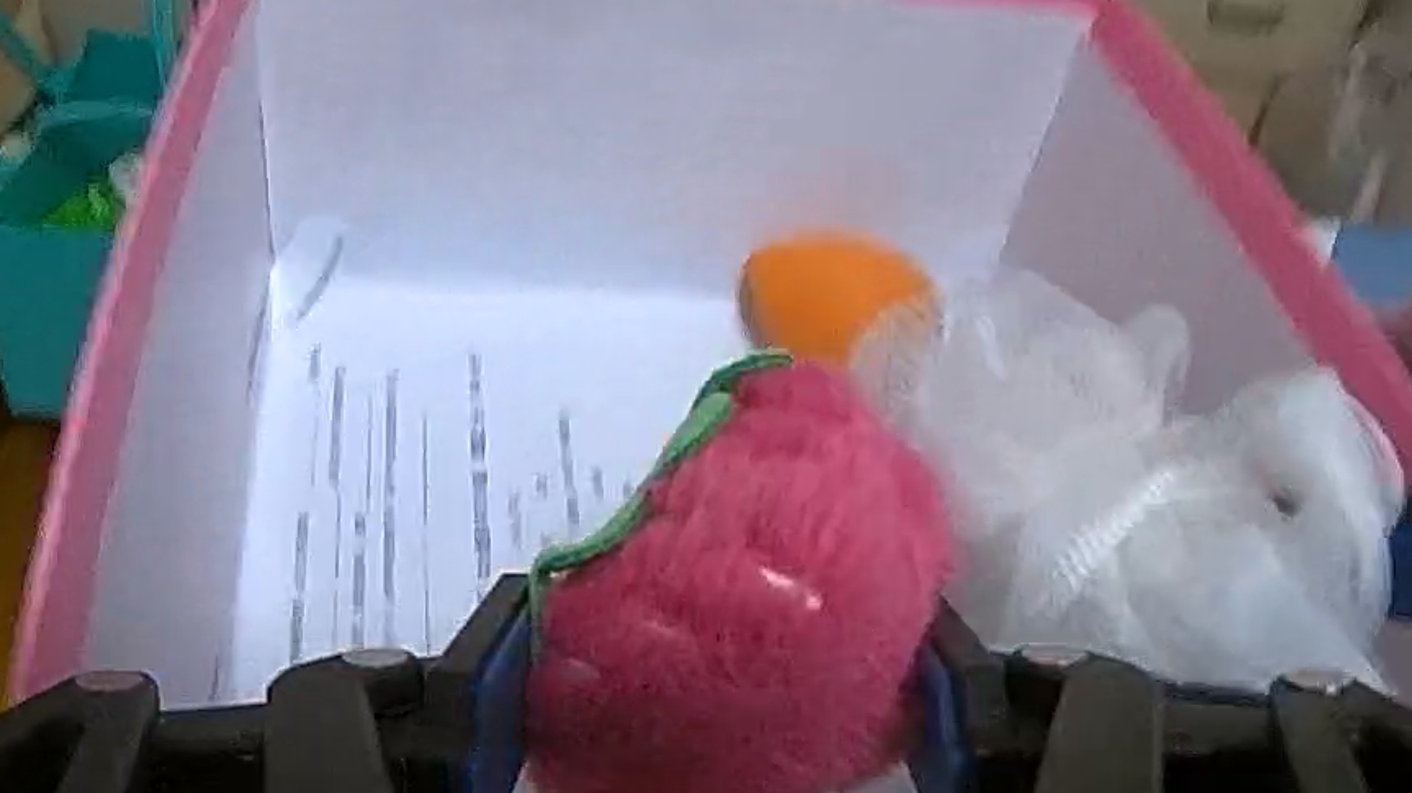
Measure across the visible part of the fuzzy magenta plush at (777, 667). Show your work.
Actual span: about 3.9 cm
Edge pixels: (627, 532), (886, 766)
Span in the image = sqrt((886 - 627)^2 + (766 - 532)^2) = 349 px
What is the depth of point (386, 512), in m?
0.27
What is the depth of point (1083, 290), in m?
0.29
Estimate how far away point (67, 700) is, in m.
0.09
